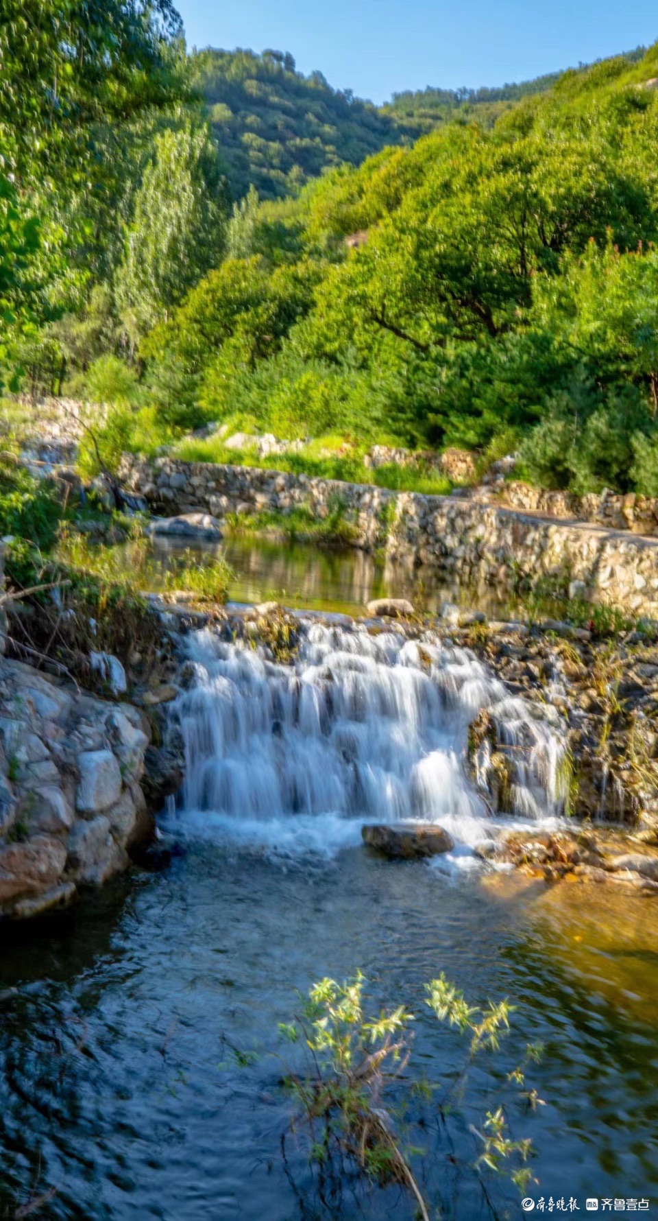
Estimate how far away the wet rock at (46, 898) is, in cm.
527.3
